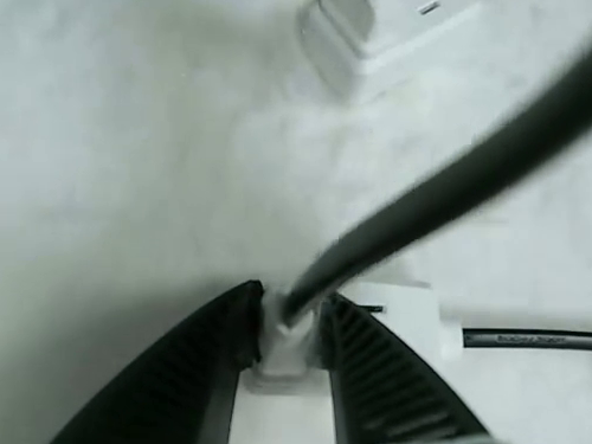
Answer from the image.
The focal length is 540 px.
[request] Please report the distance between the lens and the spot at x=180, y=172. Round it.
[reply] 6 inches
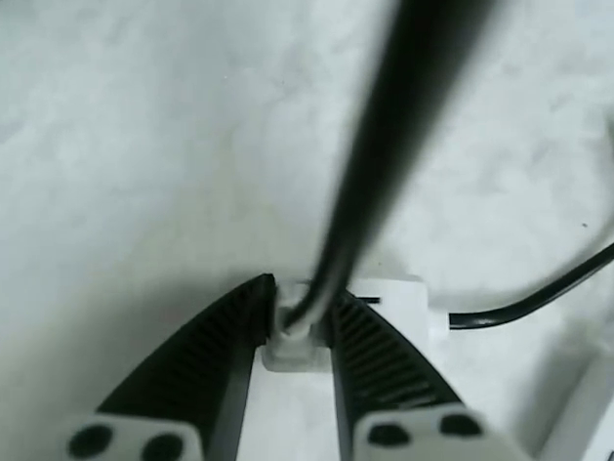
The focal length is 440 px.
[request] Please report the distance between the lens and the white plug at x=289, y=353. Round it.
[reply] 5 inches
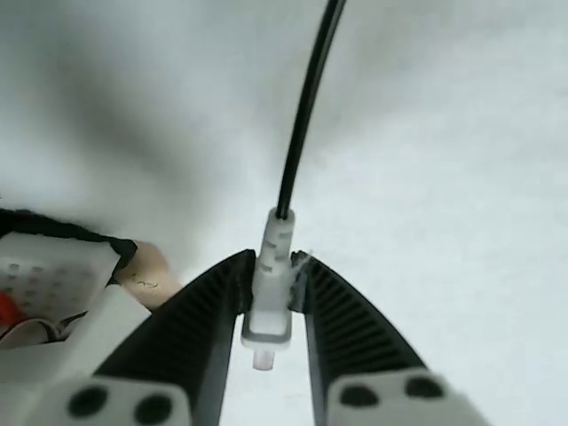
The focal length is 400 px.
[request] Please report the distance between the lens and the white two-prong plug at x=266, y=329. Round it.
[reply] 5 inches
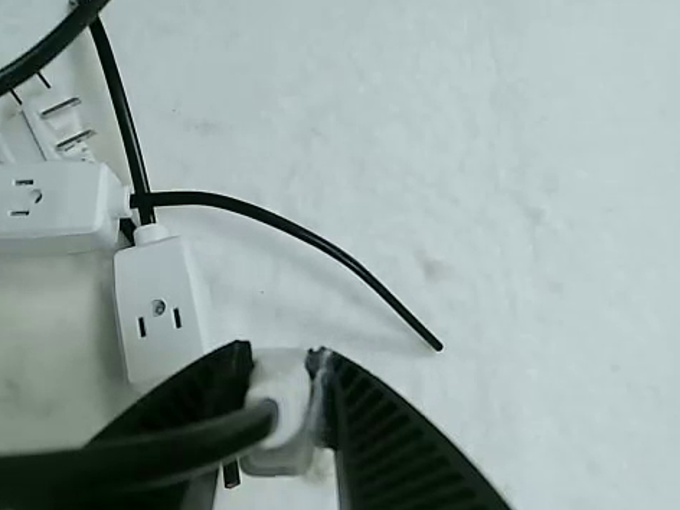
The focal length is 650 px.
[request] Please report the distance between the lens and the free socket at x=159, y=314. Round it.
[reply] 8 inches
